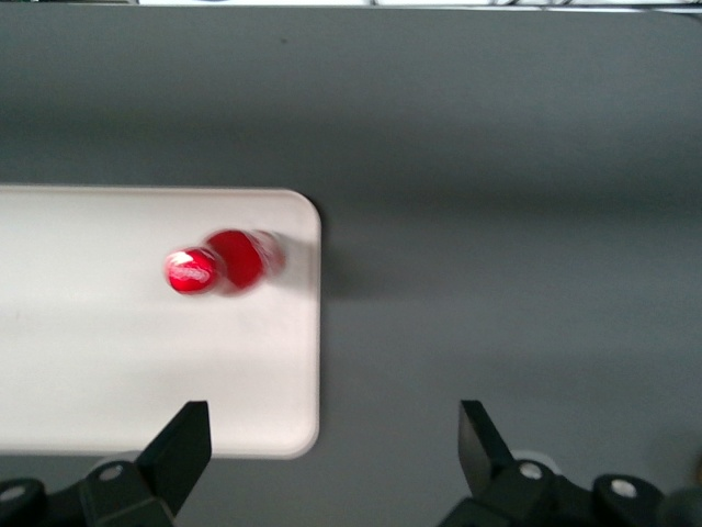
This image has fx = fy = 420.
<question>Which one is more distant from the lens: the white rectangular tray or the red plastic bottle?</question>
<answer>The white rectangular tray.</answer>
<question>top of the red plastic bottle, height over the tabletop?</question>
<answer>Approximately 16.3 cm.</answer>
